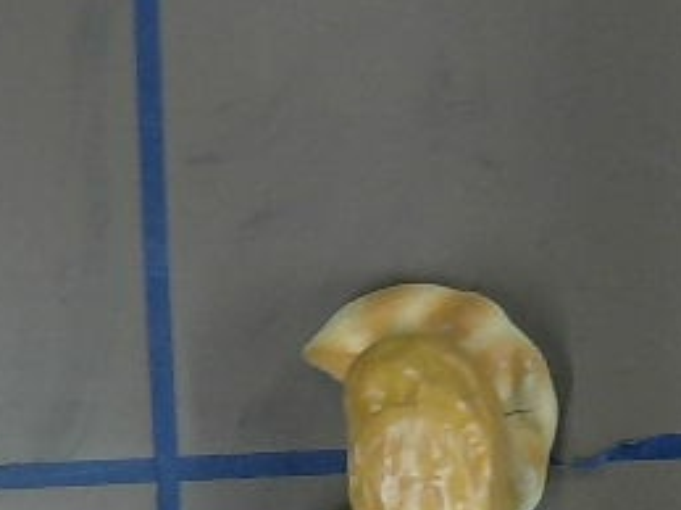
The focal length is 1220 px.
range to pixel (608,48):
49 centimeters
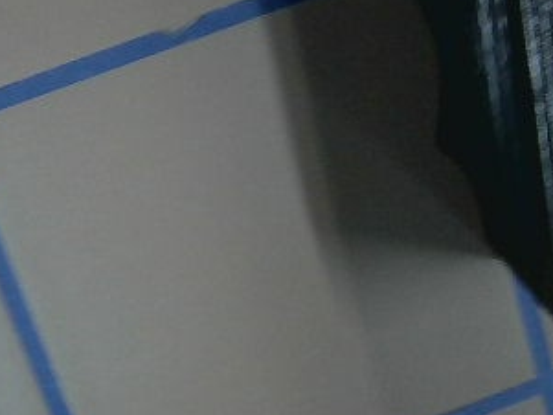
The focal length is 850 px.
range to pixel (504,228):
40 centimeters
